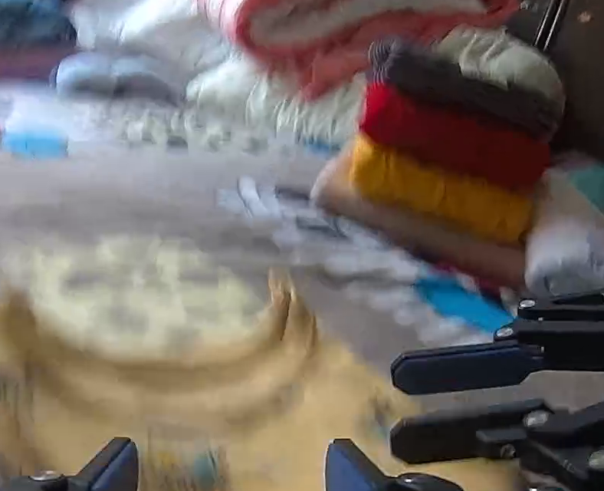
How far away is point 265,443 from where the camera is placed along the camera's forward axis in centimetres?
21.0

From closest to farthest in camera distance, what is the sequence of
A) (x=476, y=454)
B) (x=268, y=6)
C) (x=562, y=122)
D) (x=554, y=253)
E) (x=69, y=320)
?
(x=476, y=454)
(x=69, y=320)
(x=554, y=253)
(x=268, y=6)
(x=562, y=122)

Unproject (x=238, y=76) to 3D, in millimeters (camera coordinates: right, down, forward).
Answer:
(-117, -333, 1087)

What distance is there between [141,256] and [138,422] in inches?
7.06

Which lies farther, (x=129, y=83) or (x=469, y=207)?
(x=129, y=83)

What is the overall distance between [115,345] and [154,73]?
0.962m

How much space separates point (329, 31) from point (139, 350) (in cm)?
86.4

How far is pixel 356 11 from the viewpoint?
98.9 cm

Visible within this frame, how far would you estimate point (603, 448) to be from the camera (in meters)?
0.152

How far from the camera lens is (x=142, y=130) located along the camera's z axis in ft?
2.542

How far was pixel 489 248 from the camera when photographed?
1.796 feet

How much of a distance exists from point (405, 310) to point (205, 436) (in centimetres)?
22.2

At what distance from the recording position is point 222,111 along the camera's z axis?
1.080 metres

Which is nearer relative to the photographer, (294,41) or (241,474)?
(241,474)

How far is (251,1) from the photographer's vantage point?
3.101ft

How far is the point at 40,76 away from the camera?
109.5 cm

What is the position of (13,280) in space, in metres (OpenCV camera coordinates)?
(-0.161, 0.016, 0.291)
